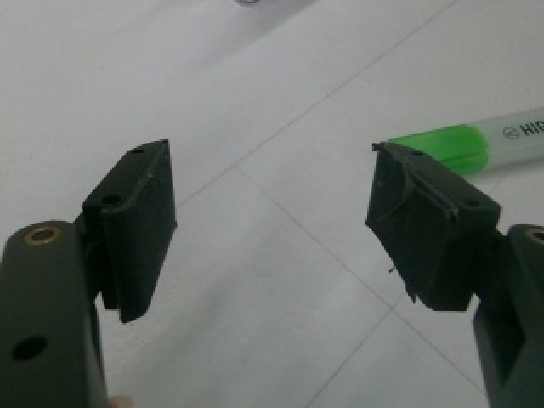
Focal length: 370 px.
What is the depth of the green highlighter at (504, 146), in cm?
17.7
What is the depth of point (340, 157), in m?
0.177
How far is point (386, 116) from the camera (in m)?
0.191
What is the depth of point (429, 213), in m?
0.083
